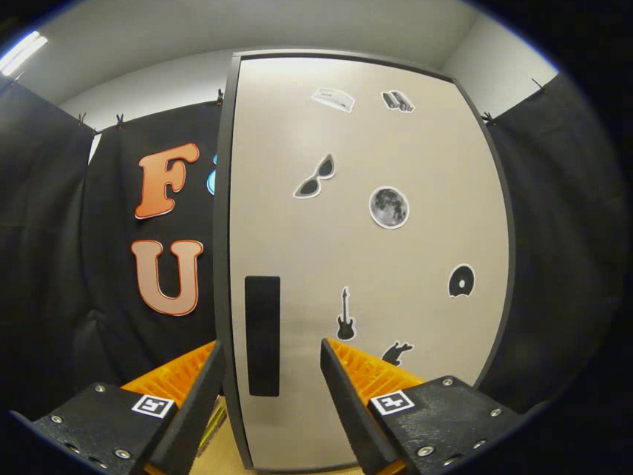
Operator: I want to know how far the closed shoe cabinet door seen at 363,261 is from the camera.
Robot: The depth is 226mm.
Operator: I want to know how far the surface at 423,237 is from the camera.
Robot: The depth is 236mm.
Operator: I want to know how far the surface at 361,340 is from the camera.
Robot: The depth is 217mm.
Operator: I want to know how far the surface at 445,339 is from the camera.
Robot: The depth is 228mm.
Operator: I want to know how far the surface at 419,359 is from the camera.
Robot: The depth is 222mm.
